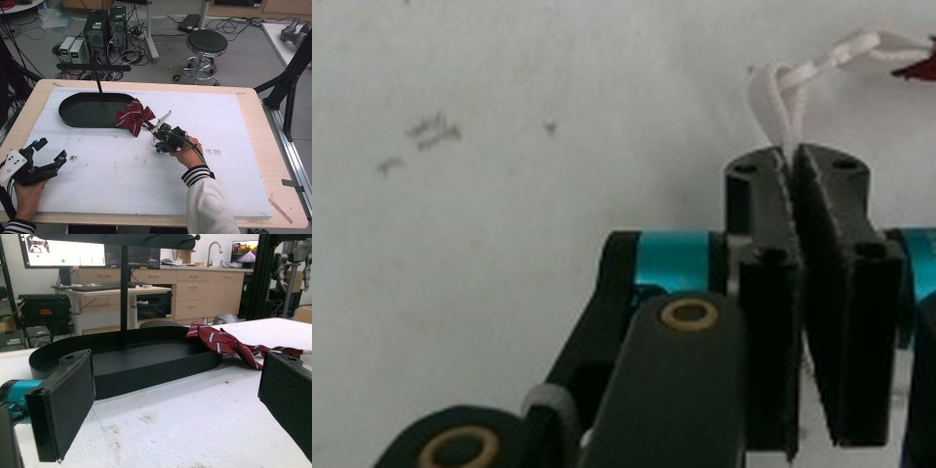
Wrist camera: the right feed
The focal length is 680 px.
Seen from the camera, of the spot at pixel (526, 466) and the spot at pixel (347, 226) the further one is the spot at pixel (347, 226).
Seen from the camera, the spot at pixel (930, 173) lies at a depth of twelve centimetres.
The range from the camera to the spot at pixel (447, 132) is thirteen centimetres.
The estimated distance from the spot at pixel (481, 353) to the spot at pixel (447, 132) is four centimetres.
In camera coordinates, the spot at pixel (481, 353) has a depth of twelve centimetres.
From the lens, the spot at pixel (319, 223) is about thirteen centimetres away.
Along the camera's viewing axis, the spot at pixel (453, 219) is thirteen centimetres out.
